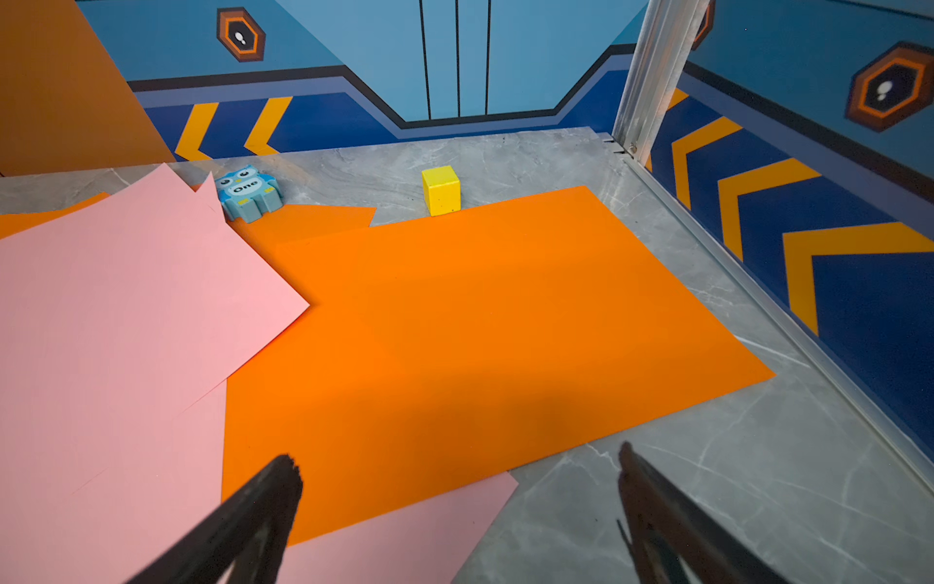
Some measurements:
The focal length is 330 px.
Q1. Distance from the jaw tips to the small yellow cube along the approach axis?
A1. 23.8 cm

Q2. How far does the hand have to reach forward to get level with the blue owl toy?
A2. 25.4 cm

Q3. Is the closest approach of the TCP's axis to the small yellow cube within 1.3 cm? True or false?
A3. false

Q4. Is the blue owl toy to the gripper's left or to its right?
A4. left

